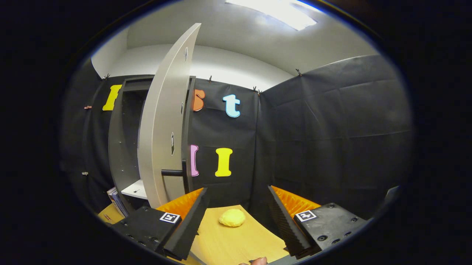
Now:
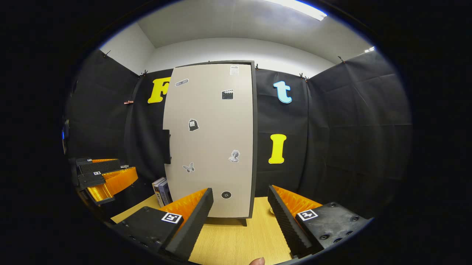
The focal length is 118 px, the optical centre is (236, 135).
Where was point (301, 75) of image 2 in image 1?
[254, 88]
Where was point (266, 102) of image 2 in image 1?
[213, 116]
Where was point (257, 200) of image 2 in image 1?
[209, 211]
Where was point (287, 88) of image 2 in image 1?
[237, 102]
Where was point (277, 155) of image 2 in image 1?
[224, 168]
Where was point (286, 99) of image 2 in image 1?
[234, 113]
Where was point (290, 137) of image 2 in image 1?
[237, 150]
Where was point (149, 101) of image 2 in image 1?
[103, 108]
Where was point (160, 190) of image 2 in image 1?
[114, 199]
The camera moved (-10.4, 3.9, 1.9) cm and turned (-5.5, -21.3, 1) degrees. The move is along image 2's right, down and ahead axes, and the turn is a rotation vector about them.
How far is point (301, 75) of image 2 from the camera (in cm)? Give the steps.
Match in image 1: (254, 88)
Lens distortion: too large to triangulate
Depth ~ 111.8 cm
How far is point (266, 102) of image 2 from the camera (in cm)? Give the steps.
Match in image 1: (213, 116)
Lens distortion: too large to triangulate
Depth ~ 106.6 cm
